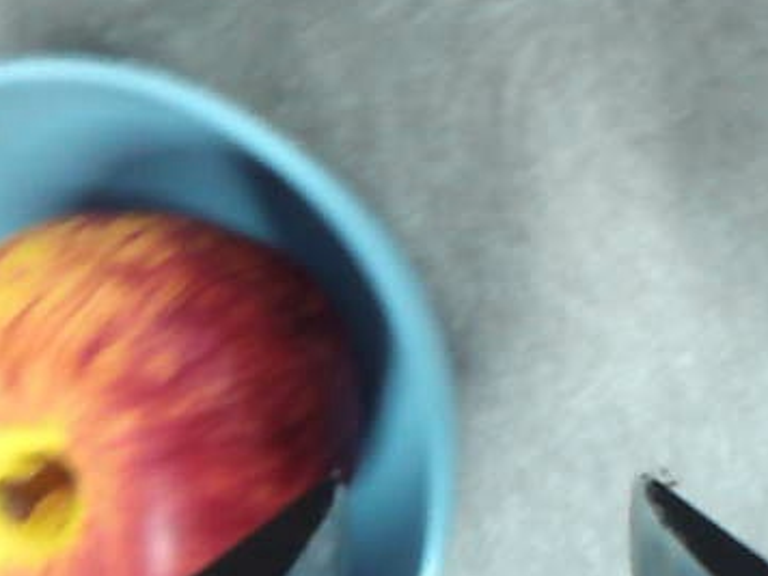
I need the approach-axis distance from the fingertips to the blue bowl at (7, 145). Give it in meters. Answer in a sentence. For the fingertips to be even with the blue bowl at (7, 145), the arm must advance 0.049 m.
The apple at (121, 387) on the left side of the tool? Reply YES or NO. YES
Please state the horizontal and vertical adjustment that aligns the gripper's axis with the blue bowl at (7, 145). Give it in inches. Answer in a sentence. To center the blue bowl at (7, 145) on the tool axis, the gripper moves 3.2 in to the left and 1.6 in up.
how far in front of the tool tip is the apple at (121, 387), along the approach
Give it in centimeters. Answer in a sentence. Along the tool axis, the apple at (121, 387) sits beyond the tool tip by 1.1 cm.
